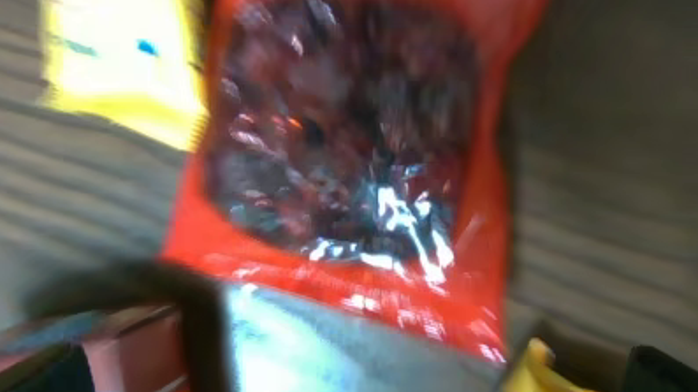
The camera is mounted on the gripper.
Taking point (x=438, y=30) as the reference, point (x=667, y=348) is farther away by 0.037 m.
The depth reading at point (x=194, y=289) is 0.204 m.
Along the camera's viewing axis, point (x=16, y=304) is 0.212 m out.
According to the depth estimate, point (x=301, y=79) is 0.165 m from the camera.
